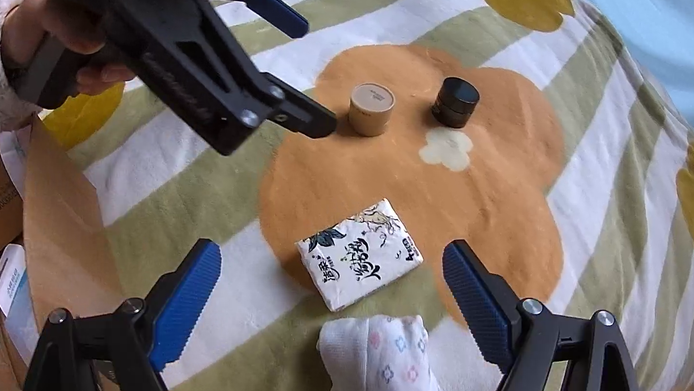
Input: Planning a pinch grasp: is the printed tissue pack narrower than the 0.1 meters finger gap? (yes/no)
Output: Yes.
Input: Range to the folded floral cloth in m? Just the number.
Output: 0.119
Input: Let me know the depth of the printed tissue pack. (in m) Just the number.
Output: 0.165
